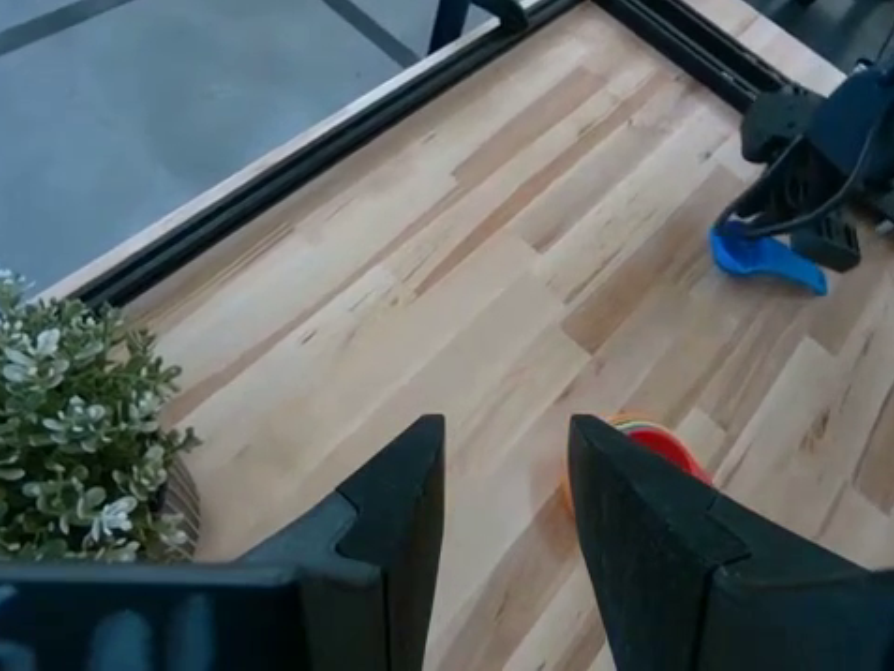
Distance of the plant from the gripper fingertips?
18.9 centimeters

